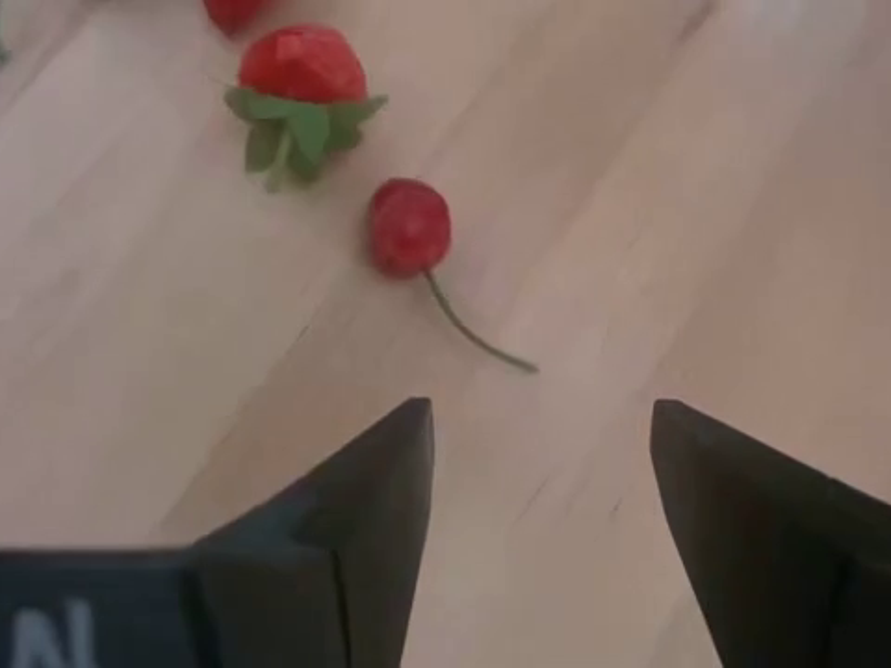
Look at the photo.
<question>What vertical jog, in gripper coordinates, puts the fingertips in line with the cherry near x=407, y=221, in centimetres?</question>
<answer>Up by 2.9 centimetres.</answer>
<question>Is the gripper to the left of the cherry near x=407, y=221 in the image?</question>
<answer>No</answer>
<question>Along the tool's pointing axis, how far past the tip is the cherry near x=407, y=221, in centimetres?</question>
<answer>5.8 centimetres.</answer>
